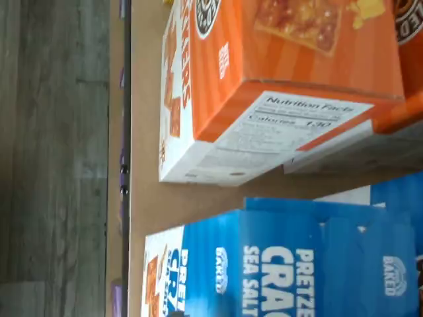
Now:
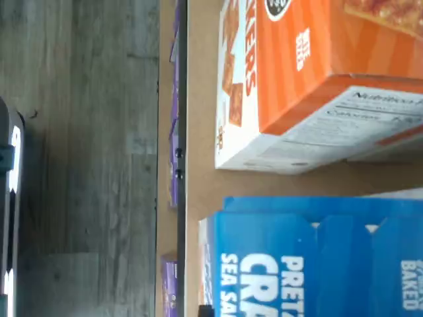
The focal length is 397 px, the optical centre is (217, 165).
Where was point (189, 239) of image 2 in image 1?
[133, 252]
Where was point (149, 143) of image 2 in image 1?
[99, 167]
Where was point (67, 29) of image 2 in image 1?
[13, 53]
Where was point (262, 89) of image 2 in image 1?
[195, 100]
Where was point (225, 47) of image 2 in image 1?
[166, 66]
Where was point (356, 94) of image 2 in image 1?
[269, 98]
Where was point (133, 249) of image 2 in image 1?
[82, 277]
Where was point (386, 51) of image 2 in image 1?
[290, 61]
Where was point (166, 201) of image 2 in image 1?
[116, 224]
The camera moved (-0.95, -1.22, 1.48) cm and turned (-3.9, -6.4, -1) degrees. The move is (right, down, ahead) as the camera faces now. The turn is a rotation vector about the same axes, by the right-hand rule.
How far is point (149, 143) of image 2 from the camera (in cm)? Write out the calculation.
Same point in image 1: (99, 167)
Lens distortion: small
Without the rotation = (99, 167) rotated by (3.9, 6.4, 1) degrees = (146, 139)
Shift in y = 139 - 143 = -4 px, too small to triangulate
Estimated depth ~ 105.5 cm
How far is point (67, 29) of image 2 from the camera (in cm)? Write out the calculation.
Same point in image 1: (13, 53)
Lens distortion: small
Without the rotation = (13, 53) rotated by (3.9, 6.4, 1) degrees = (65, 26)
Shift in y = 26 - 29 = -3 px, too small to triangulate
Estimated depth ~ 106.3 cm
